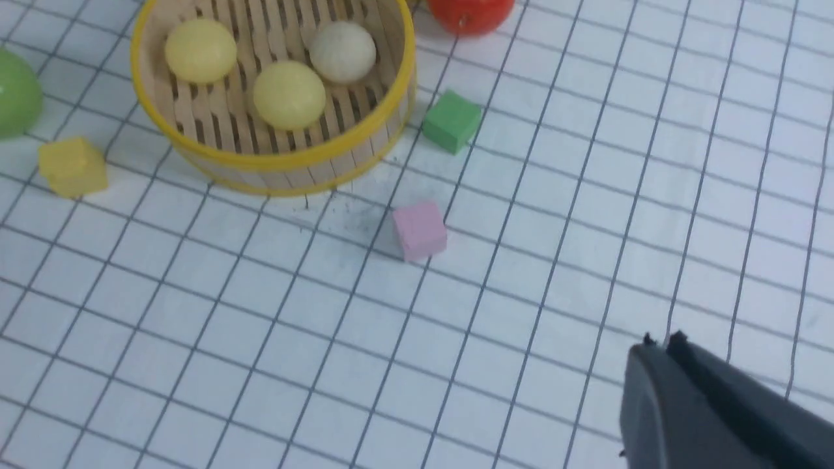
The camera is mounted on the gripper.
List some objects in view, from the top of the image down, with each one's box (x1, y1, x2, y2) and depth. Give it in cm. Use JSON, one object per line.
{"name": "round wooden tray", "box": [132, 0, 415, 195], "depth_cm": 48.5}
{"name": "pale yellow ball", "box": [164, 18, 237, 84], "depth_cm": 46.6}
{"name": "white ball", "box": [309, 21, 377, 84], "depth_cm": 46.7}
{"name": "green ball", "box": [0, 48, 43, 139], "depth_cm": 47.0}
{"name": "pale yellow ball", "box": [253, 61, 326, 131], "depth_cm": 45.7}
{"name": "green cube", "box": [422, 91, 481, 154], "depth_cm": 47.9}
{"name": "yellow cube", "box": [38, 137, 108, 198], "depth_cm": 46.1}
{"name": "pink cube", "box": [393, 201, 447, 261], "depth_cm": 44.3}

